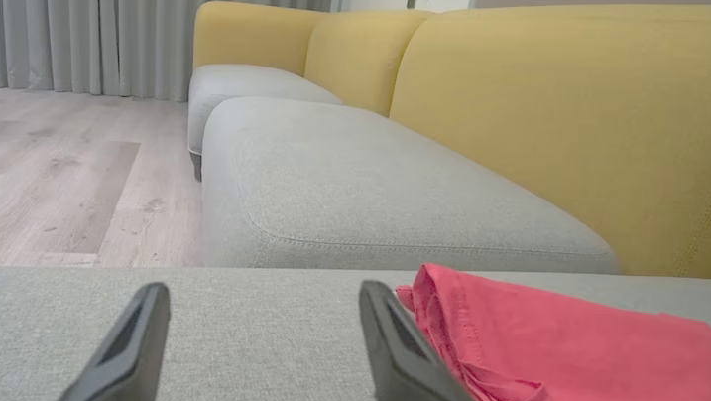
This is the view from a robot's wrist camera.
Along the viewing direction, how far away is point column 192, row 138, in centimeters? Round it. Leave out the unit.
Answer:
175
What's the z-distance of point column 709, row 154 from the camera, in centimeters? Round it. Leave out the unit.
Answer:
72
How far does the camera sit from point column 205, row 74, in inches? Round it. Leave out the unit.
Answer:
86
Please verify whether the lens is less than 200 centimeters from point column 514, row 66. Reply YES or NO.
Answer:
YES
